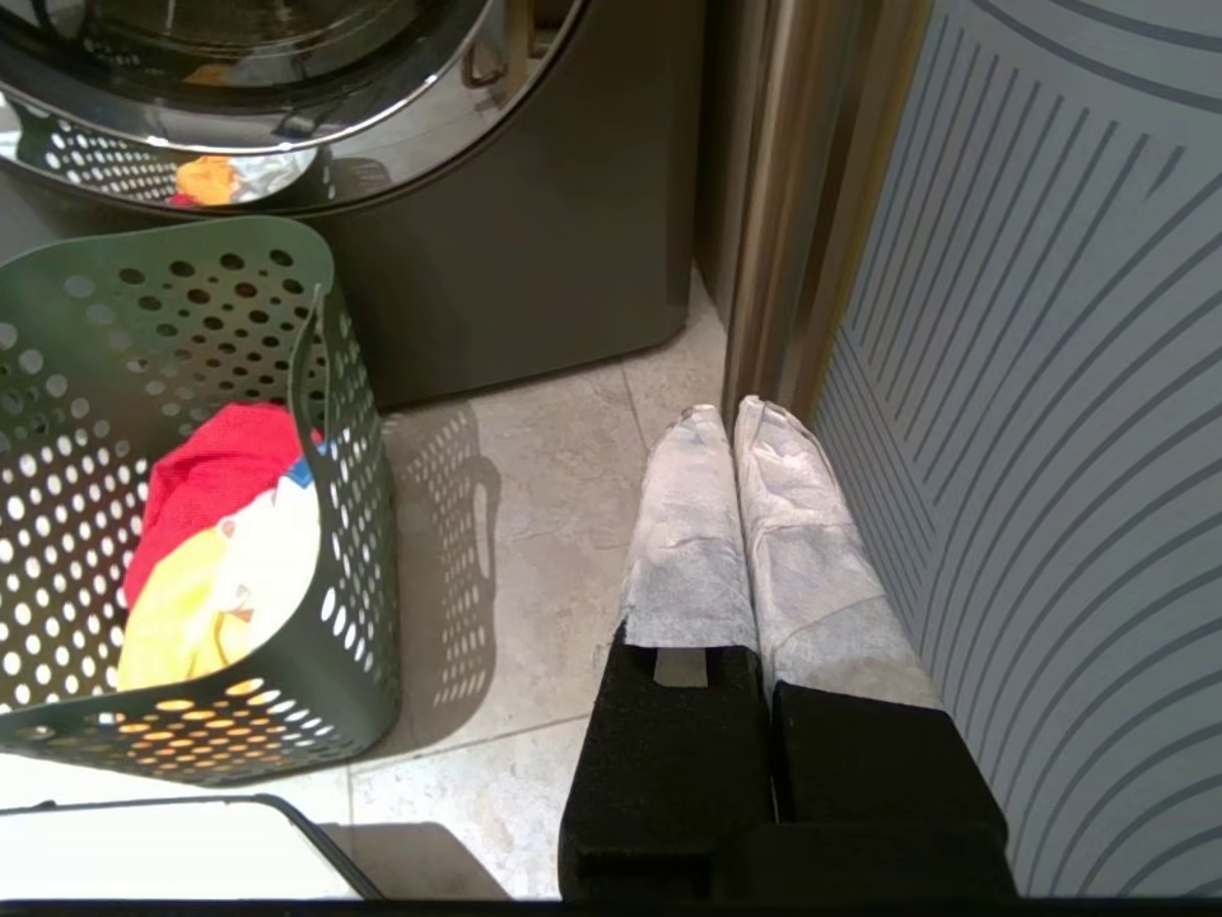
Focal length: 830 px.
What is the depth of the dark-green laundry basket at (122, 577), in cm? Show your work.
Physical span ≈ 39.9 cm
Edges: (122, 233), (122, 772)
Span in the image = 772 − 233 = 539 px
Distance = focal length × physical span ÷ span in the image = 830 × 39.9 ÷ 539 = 61.4 cm
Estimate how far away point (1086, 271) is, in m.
0.236
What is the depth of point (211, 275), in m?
0.671
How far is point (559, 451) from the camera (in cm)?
88.8
